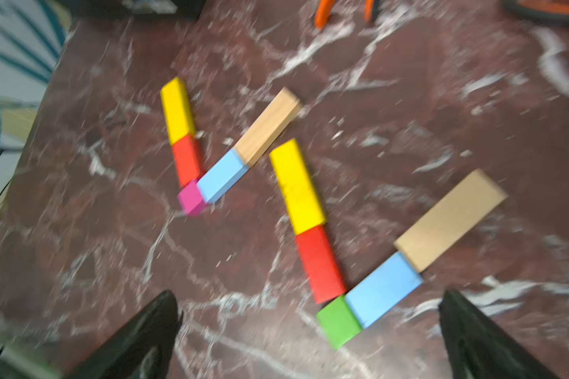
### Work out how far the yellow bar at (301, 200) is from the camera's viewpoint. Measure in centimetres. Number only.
27.4

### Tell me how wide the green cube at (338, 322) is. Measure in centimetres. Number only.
3.0

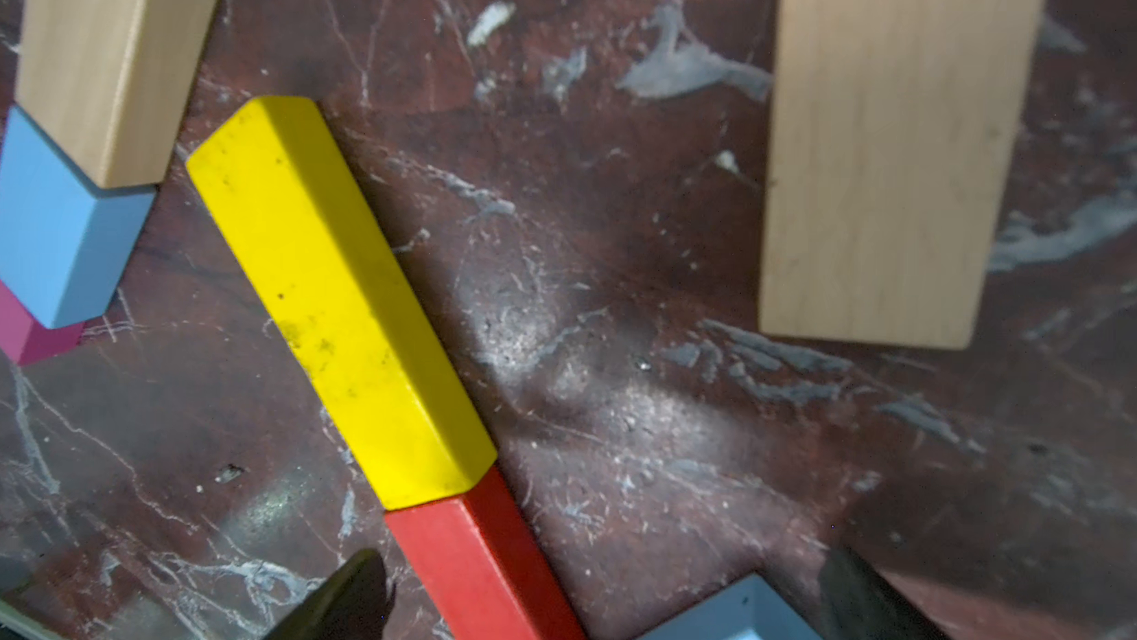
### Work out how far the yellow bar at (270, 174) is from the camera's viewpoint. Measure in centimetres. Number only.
9.6

